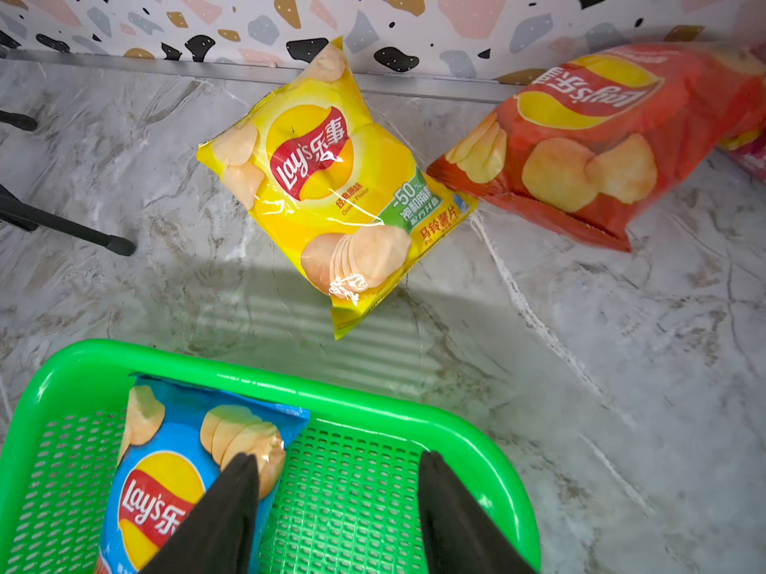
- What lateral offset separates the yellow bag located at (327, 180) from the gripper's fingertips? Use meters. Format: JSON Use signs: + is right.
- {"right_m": -0.011}
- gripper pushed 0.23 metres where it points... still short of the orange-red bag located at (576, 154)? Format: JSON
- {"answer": false}
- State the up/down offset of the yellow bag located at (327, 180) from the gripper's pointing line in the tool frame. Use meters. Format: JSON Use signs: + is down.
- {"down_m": -0.042}
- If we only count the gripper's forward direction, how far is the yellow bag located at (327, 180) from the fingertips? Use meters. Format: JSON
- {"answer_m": 0.204}
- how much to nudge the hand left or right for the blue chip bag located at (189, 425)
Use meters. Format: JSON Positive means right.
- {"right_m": -0.116}
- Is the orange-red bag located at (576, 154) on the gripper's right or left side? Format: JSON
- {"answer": "right"}
